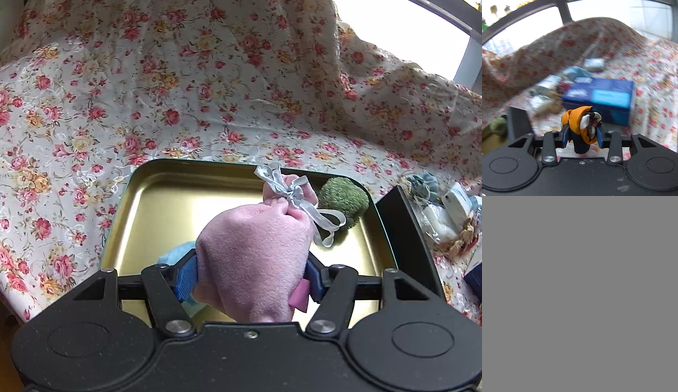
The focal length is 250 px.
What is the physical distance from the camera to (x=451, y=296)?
22.2cm

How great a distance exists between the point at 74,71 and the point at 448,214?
62.8 cm

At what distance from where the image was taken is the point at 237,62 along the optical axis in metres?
0.370

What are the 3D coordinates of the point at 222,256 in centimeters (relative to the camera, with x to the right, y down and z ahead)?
(-0.9, 3.0, 12.0)

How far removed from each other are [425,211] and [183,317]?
352mm

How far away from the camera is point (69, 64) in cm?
27.9

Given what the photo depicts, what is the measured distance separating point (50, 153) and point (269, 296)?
0.331 metres

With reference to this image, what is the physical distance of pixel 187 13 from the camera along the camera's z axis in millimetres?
315

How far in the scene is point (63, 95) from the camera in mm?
278

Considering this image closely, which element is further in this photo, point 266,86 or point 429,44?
point 429,44

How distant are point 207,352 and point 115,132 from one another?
0.363m

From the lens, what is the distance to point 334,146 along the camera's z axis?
411mm

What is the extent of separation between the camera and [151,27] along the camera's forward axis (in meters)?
0.316

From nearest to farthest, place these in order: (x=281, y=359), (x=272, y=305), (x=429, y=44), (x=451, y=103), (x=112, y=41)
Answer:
(x=281, y=359) → (x=272, y=305) → (x=112, y=41) → (x=451, y=103) → (x=429, y=44)

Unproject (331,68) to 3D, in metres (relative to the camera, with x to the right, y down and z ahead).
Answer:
(0.162, -0.232, 0.378)

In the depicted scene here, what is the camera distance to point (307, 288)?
4.22 inches

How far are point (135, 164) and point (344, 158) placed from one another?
33.9cm

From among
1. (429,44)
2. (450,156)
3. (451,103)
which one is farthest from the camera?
(429,44)

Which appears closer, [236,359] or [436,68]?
[236,359]

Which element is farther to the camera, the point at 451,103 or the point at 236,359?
the point at 451,103

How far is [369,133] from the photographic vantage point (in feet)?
1.484

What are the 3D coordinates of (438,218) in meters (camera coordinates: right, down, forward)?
(0.274, 0.032, 0.261)

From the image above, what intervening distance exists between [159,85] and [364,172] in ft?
1.198
